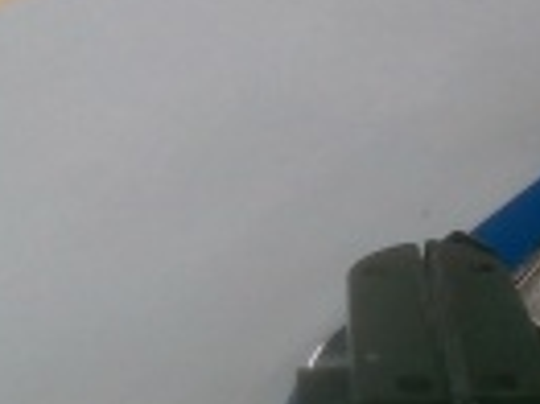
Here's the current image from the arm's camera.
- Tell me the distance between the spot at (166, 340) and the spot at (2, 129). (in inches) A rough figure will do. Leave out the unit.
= 3
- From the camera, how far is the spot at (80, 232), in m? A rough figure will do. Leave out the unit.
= 0.18
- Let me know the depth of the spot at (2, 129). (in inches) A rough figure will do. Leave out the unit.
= 8
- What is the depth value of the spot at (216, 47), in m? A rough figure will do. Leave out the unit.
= 0.23
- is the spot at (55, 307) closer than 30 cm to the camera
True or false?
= true
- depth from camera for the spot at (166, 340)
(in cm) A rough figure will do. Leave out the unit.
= 16
